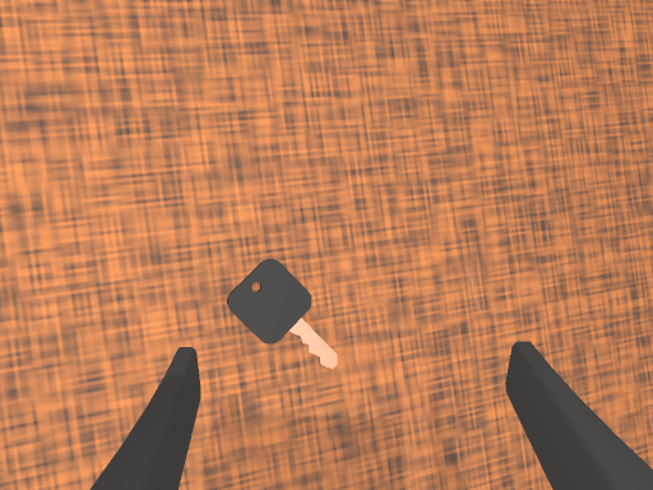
### Estimate the real-world distance between the spot at pixel (262, 183) and the spot at pixel (119, 416). Give it in centimeters.
10.5 centimetres

### The key at (277, 309) and the spot at pixel (643, 355): which of them is farther from the lens?
the spot at pixel (643, 355)

### Distance of the spot at pixel (413, 396) from the lens in centimeters?
23.0 centimetres

### please estimate depth for the spot at pixel (291, 0)
Give it in centimeters.
22.1 centimetres

### Give me the depth of the spot at pixel (250, 240). Give it in centimeters.
21.3 centimetres

### please estimate depth for the spot at pixel (421, 405)
Give it in centimeters.
23.0 centimetres

### Check whether the distance from the camera to the spot at pixel (262, 183) is below 40 centimetres.
yes

### I want to know how far the spot at pixel (119, 416) is from the camera. Give it in centimeters.
19.7 centimetres

